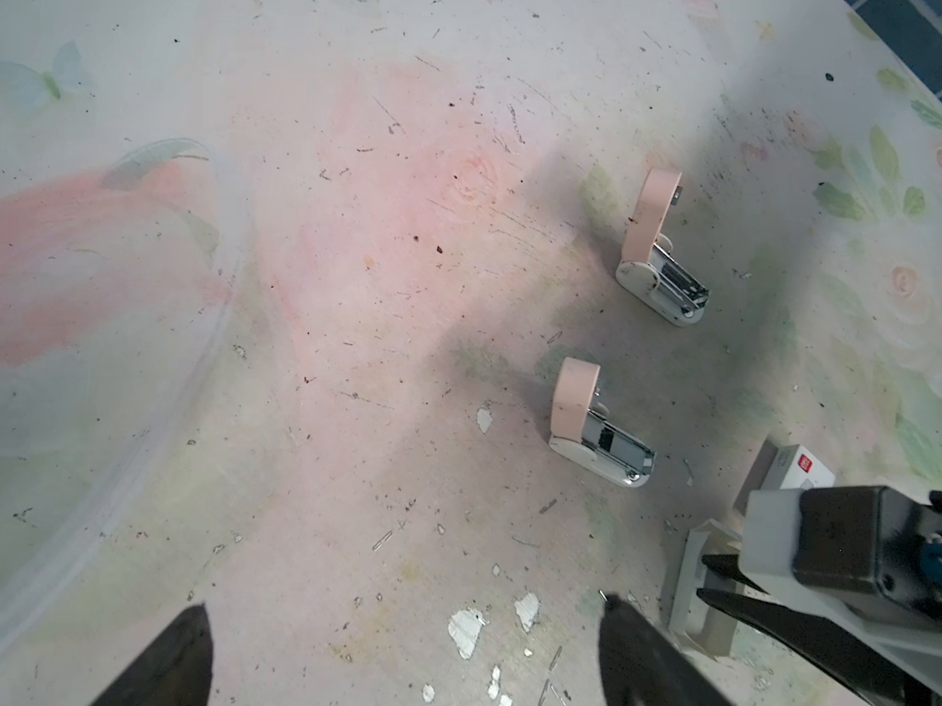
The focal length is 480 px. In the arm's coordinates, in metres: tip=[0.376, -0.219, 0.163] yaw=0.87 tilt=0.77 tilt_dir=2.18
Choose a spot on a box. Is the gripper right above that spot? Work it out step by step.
Box: at (797, 468)
Spot straight below the gripper: (323, 543)
Gap right in the image ≈ 0.290 m
Gap up in the image ≈ 0.034 m
Image right, in the arm's axes = (cos(yaw), sin(yaw)) = (cos(0.87), sin(0.87)) = (0.645, 0.764)
Image up, in the arm's axes = (-sin(yaw), cos(yaw)) = (-0.764, 0.645)
Move = gap right × image right + gap up × image up = 0.290 × (0.645, 0.764) + 0.034 × (-0.764, 0.645) = (0.161, 0.243) m
New position = tip + move = (0.376, -0.219) + (0.161, 0.243) = (0.537, 0.024) m
Length of the move = √(0.161² + 0.243²) = 0.291 m
Lined up (within 0.02 m)? 0.291 ≥ 0.02, so no
